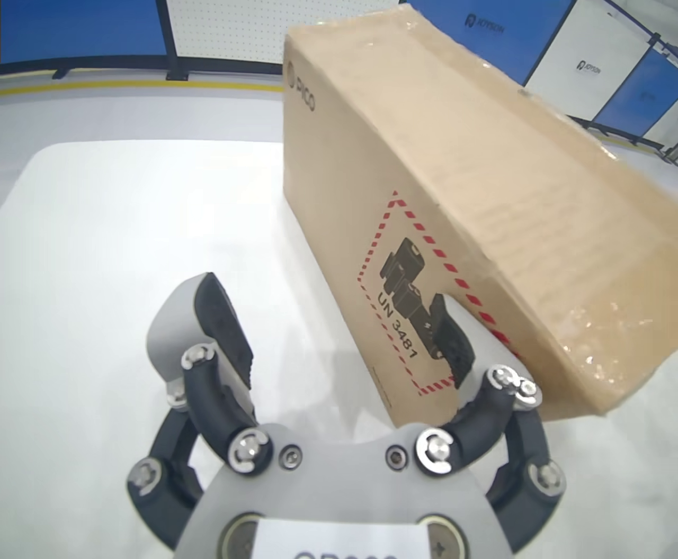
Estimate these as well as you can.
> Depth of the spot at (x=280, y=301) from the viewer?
24.5 centimeters
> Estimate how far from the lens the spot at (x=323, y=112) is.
16.0 centimeters
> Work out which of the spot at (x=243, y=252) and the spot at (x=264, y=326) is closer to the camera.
The spot at (x=264, y=326)
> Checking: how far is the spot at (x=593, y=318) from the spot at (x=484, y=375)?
5.3 centimeters
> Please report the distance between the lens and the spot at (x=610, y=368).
8.2 centimeters
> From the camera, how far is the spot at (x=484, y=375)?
7.9 centimeters
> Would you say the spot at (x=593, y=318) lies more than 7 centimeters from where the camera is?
Yes
